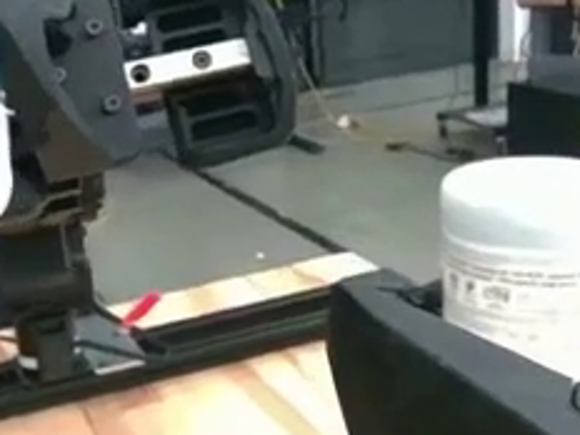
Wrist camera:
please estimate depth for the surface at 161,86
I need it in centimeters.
About 25.6 centimeters.
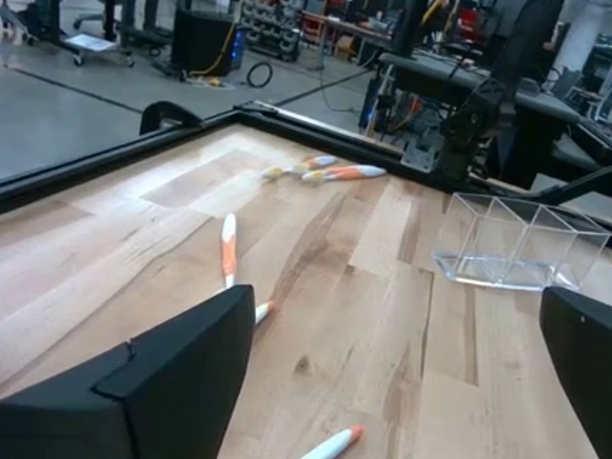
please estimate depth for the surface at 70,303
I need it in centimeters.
About 28.4 centimeters.
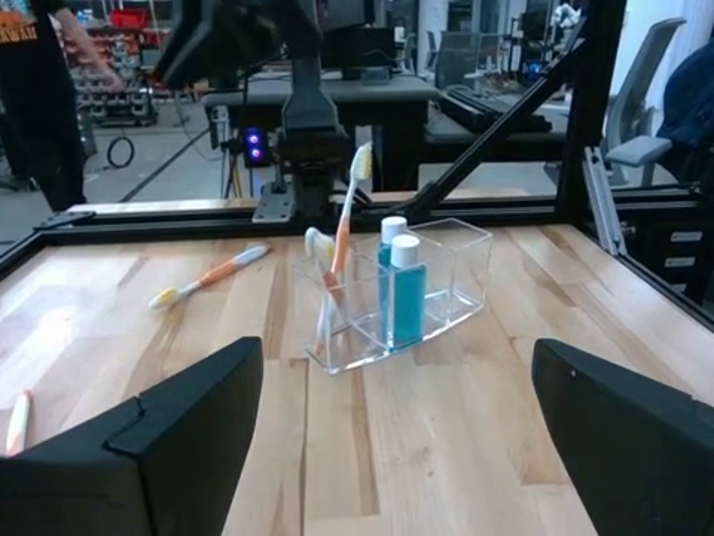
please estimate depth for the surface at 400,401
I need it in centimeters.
About 35.6 centimeters.
